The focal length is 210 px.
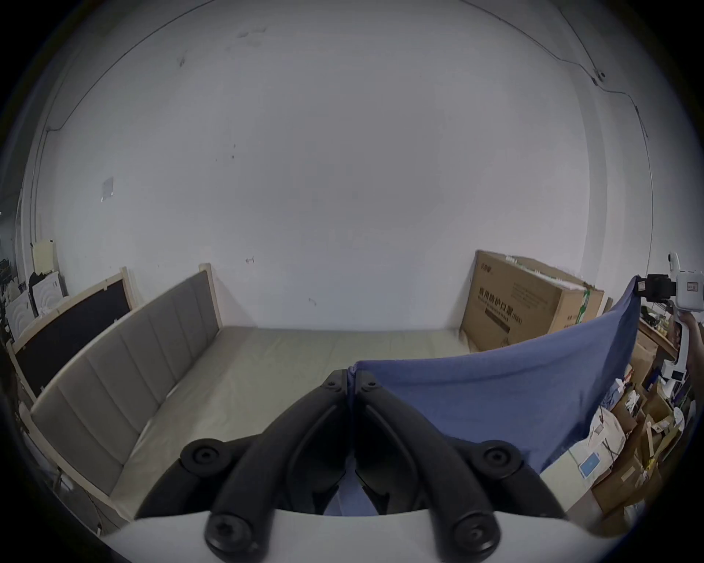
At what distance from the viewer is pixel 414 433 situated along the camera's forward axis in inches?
2.21

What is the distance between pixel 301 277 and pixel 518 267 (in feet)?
3.445

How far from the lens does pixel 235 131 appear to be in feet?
2.516

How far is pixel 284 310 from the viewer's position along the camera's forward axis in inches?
43.79

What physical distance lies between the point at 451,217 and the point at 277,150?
37.16 inches

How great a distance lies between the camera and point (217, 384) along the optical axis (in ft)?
2.195

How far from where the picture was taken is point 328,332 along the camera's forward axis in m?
1.119

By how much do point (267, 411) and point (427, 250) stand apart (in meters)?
1.026

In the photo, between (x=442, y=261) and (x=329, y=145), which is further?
(x=442, y=261)

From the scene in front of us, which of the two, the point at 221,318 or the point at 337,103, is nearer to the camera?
the point at 337,103

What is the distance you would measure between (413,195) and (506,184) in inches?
24.45

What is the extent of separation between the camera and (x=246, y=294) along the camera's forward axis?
41.96 inches

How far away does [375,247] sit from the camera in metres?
1.022

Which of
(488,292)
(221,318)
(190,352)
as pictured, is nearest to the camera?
(190,352)

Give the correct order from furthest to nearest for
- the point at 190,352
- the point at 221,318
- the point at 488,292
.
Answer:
the point at 221,318, the point at 488,292, the point at 190,352

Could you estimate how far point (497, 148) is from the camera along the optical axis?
0.843m

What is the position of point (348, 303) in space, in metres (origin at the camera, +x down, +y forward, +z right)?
(0.113, 1.116, -0.024)

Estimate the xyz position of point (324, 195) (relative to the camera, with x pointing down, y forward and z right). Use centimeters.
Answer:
(-41.0, 92.4, -13.4)

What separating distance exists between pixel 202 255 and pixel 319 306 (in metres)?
0.734

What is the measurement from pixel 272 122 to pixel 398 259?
37.63 inches

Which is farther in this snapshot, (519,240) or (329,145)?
(519,240)

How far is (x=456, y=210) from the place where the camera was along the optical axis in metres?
0.971

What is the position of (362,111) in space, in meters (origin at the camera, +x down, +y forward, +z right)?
(-0.821, 0.785, 0.046)
